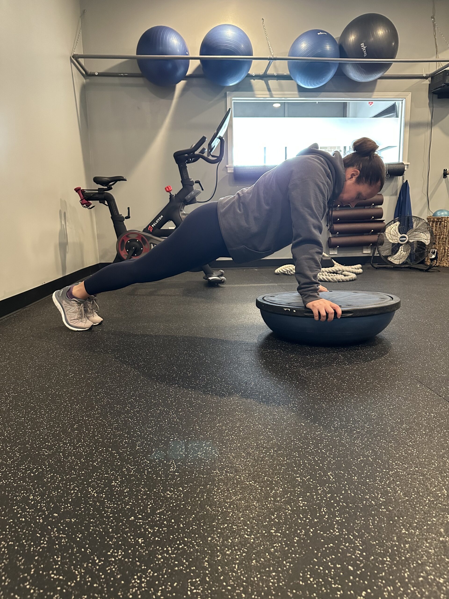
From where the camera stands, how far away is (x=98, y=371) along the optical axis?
1.41 meters

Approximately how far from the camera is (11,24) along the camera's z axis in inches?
95.0

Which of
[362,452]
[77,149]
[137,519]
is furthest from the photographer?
[77,149]

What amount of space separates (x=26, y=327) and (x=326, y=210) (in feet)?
5.53

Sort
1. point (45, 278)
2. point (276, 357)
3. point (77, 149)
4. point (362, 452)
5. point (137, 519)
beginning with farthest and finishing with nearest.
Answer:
point (77, 149)
point (45, 278)
point (276, 357)
point (362, 452)
point (137, 519)

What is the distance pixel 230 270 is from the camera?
4.18 metres

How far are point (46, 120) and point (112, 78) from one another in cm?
150

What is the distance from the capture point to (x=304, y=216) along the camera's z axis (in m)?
1.39

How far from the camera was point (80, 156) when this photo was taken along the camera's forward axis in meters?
3.80

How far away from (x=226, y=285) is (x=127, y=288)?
873mm

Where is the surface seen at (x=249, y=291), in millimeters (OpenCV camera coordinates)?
(195, -62, 2902)

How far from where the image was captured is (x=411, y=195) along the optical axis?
4.46 m

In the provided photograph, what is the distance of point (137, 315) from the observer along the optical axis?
90.0 inches

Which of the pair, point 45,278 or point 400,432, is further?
point 45,278

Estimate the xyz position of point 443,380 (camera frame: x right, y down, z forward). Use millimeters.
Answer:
(743, 274, 1250)

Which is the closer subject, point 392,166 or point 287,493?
point 287,493

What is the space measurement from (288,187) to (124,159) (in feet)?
10.7

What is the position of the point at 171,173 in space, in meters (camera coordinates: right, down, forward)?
(-0.61, -1.44, 4.21)

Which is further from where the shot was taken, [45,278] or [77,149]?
[77,149]

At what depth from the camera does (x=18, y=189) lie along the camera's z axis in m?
2.44

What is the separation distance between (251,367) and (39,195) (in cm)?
226

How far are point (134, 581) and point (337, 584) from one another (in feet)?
1.00

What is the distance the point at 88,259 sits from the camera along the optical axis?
3947mm
